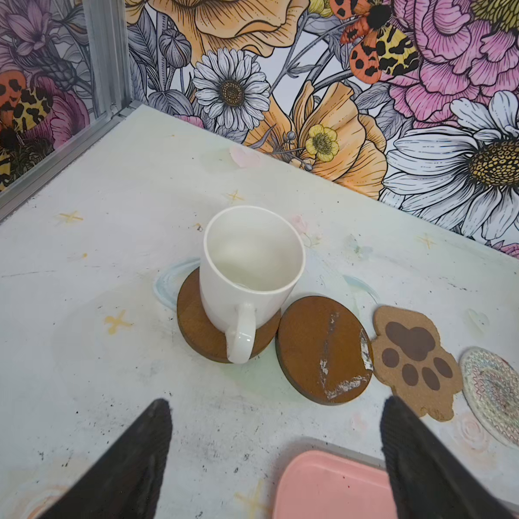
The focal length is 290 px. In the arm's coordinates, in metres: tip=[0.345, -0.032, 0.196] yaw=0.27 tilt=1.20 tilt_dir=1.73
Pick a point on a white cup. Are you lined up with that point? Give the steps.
White cup: at (238, 253)
Where the gripper would land if it went straight down: (208, 481)
Error right in the picture ≈ -0.003 m
Error up in the picture ≈ 0.158 m
Picture right, in the arm's axes = (cos(yaw), sin(yaw)) = (cos(0.27), sin(0.27)) = (0.964, 0.267)
Picture up, in the arm's axes = (-sin(yaw), cos(yaw)) = (-0.267, 0.964)
Move = error right · picture right + error up · picture up = -0.003 · (0.964, 0.267) + 0.158 · (-0.267, 0.964) = (-0.045, 0.152) m
Target = tip + move = (0.345, -0.032) + (-0.045, 0.152) = (0.300, 0.120) m
Distance to move = √((-0.045)² + 0.152²) = 0.159 m
Lined up (within 0.02 m)? 0.159 ≥ 0.02, so no
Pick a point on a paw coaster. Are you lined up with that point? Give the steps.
Paw coaster: at (416, 368)
Where the gripper would land if it went straight down: (208, 481)
Error right in the picture ≈ 0.218 m
Error up in the picture ≈ 0.099 m
Picture right, in the arm's axes = (cos(yaw), sin(yaw)) = (cos(0.27), sin(0.27)) = (0.964, 0.267)
Picture up, in the arm's axes = (-sin(yaw), cos(yaw)) = (-0.267, 0.964)
Move = error right · picture right + error up · picture up = 0.218 · (0.964, 0.267) + 0.099 · (-0.267, 0.964) = (0.184, 0.154) m
Target = tip + move = (0.345, -0.032) + (0.184, 0.154) = (0.529, 0.122) m
Distance to move = √(0.184² + 0.154²) = 0.240 m
Lined up (within 0.02 m)? 0.240 ≥ 0.02, so no
